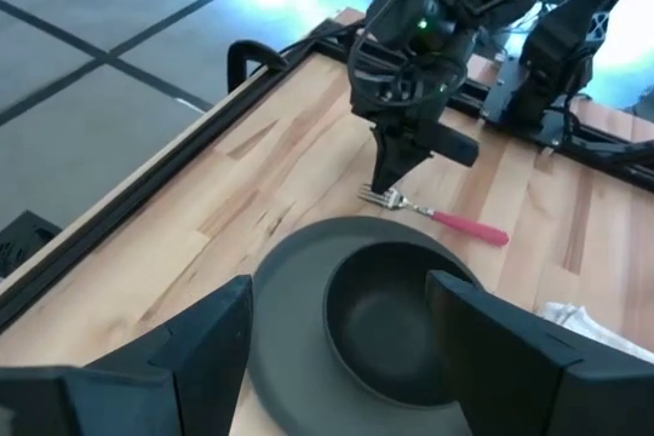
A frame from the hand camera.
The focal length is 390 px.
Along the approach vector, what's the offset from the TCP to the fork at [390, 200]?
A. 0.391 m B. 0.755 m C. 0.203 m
A
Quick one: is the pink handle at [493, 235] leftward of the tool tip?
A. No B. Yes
A
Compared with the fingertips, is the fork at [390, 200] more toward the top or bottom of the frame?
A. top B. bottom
A
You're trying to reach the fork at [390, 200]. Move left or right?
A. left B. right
B
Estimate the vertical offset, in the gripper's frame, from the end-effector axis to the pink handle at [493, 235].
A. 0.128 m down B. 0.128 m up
A
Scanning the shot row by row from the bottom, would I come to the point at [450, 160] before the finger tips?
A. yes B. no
B
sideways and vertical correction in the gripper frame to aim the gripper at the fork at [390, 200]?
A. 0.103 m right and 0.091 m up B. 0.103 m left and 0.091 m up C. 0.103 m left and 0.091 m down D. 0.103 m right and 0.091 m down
D
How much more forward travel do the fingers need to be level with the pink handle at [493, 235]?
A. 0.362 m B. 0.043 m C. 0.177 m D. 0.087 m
A
